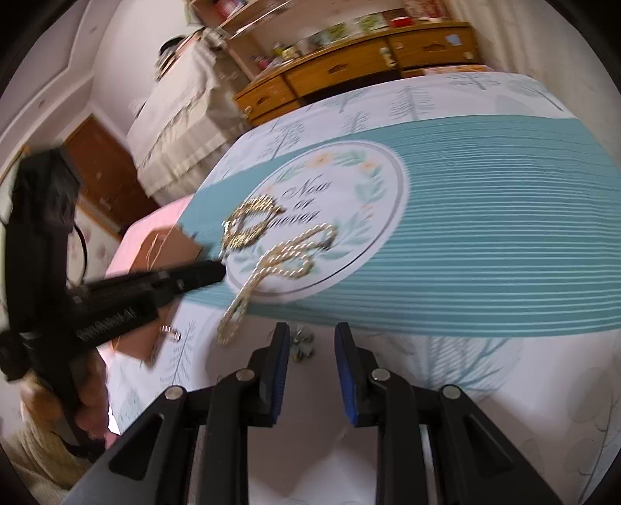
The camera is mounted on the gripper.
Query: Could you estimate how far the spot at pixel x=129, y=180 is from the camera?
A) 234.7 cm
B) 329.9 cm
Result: A)
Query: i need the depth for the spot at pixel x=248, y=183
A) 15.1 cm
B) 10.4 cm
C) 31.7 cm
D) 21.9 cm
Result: C)
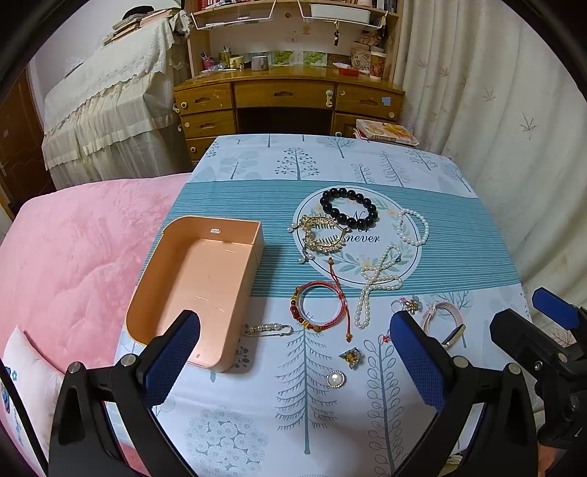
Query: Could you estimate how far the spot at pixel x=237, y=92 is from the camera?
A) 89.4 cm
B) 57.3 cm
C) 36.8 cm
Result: A)
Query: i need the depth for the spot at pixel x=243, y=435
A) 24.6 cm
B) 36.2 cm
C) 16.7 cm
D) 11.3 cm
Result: C)
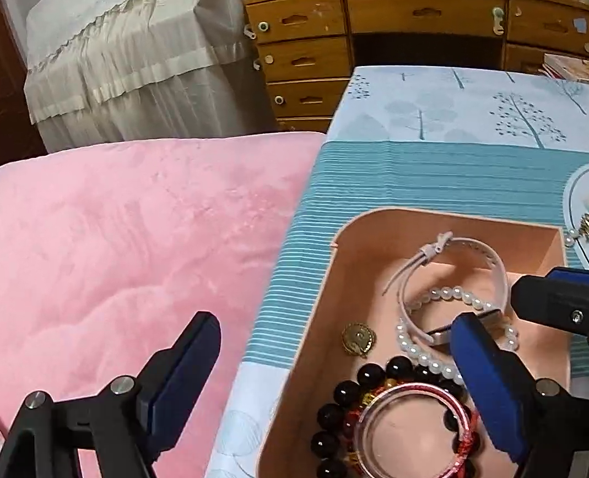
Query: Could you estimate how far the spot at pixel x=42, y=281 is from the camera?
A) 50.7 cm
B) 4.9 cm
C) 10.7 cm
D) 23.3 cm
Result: A)
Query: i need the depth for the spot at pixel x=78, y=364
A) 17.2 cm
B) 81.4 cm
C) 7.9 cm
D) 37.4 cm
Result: D)
